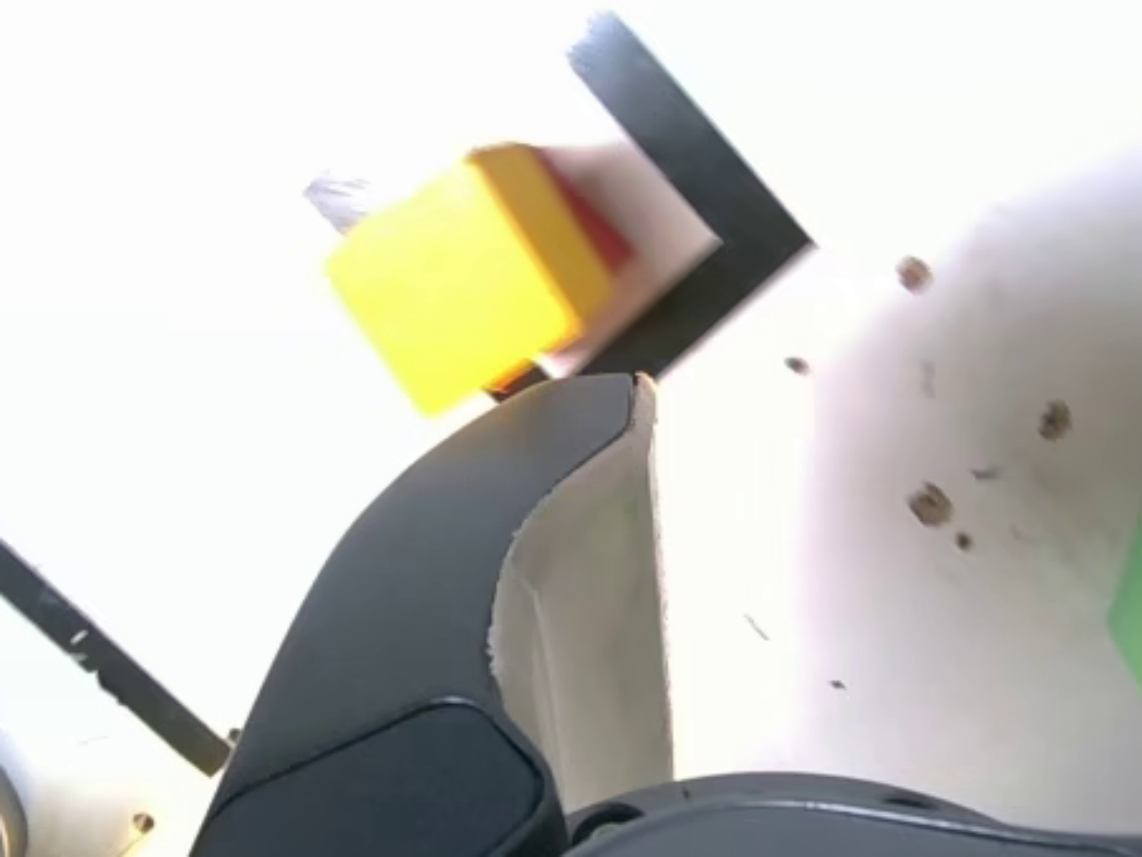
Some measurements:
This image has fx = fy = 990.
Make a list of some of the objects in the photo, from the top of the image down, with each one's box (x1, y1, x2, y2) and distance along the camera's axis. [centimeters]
1. yellow cube: [328, 144, 610, 413]; 18.9 cm
2. red block: [537, 149, 633, 275]; 26.6 cm

